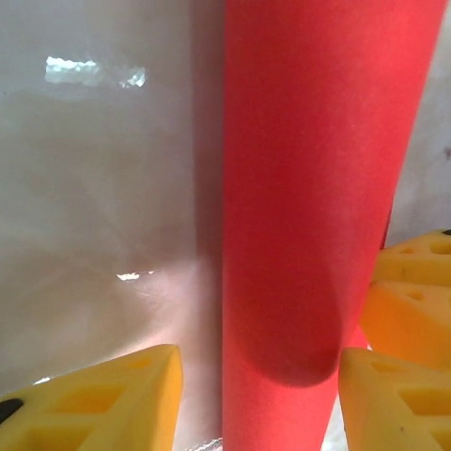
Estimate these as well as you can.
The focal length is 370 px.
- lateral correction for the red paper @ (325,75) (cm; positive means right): 1.0
